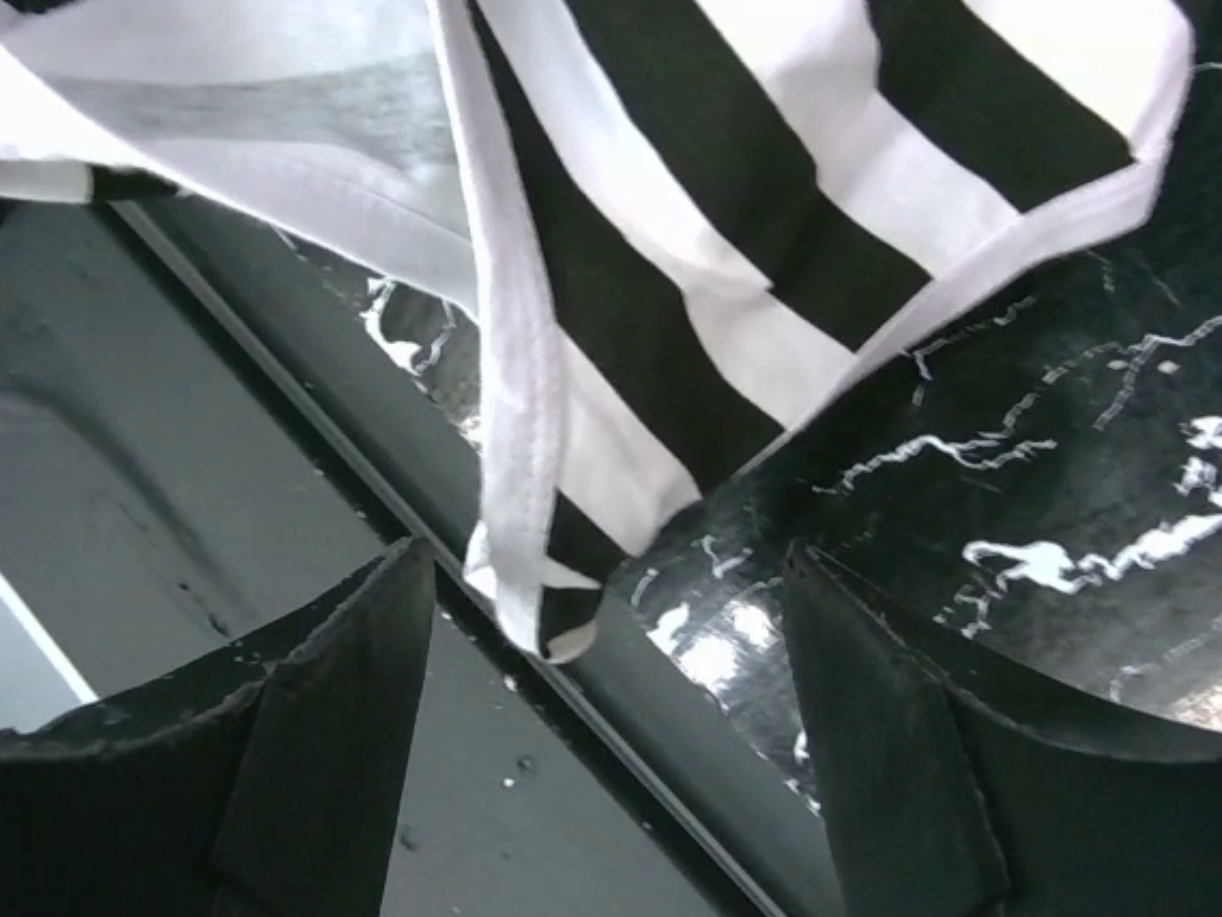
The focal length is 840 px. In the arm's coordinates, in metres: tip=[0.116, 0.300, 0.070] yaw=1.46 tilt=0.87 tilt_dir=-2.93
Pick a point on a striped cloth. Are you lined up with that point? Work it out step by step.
Striped cloth: pixel (729, 164)
Spot straight below the gripper: (602, 567)
Gap right in the picture ≈ 0.025 m
Gap up in the picture ≈ 0.067 m
Picture right, in the arm's axes = (cos(yaw), sin(yaw)) = (cos(1.46), sin(1.46)) = (0.111, 0.994)
Picture up, in the arm's axes = (-sin(yaw), cos(yaw)) = (-0.994, 0.111)
Move = gap right · picture right + gap up · picture up = 0.025 · (0.111, 0.994) + 0.067 · (-0.994, 0.111) = (-0.064, 0.032) m
Goal = tip + move = (0.116, 0.300) + (-0.064, 0.032) = (0.052, 0.332) m
Distance to move = √((-0.064)² + 0.032²) = 0.072 m
Lined up (within 0.02 m)? 0.072 ≥ 0.02, so no
